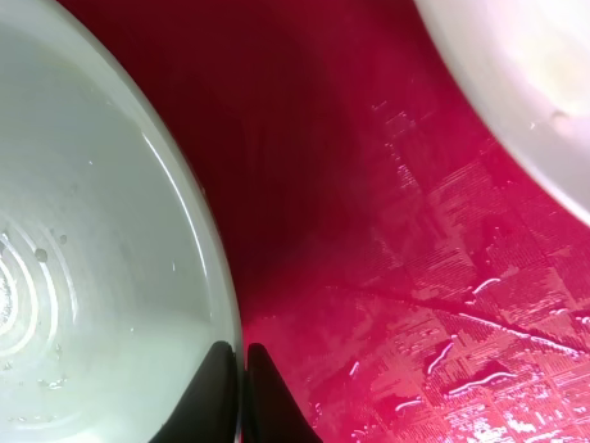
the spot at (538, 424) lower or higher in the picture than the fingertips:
Lower.
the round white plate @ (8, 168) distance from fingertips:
8.3 centimeters.
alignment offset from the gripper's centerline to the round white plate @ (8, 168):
Left by 6.5 centimeters / up by 3.3 centimeters.
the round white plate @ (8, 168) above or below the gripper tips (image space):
Above.
